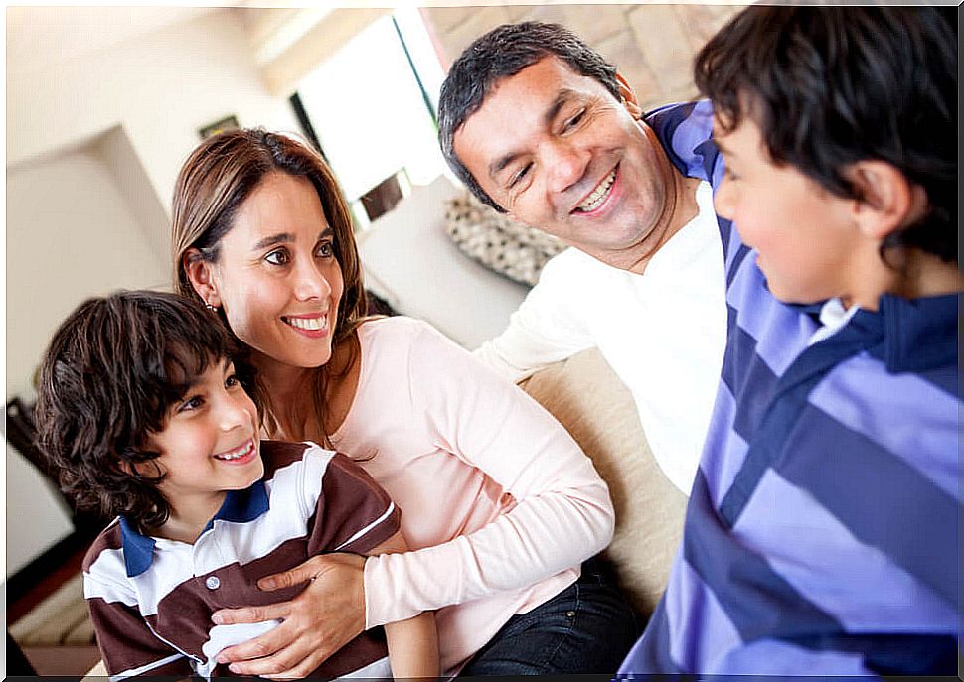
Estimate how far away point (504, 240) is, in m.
1.479
